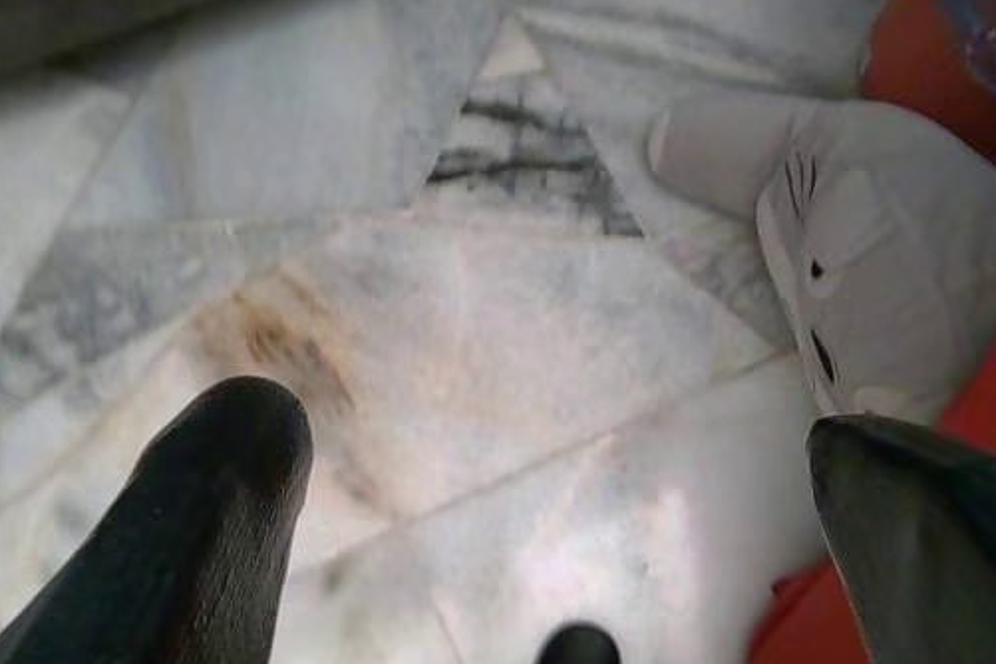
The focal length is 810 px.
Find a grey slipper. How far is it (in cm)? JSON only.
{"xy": [877, 263], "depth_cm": 53.4}
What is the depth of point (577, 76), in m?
0.766
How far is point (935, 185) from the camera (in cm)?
52.0
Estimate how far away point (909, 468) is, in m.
0.080
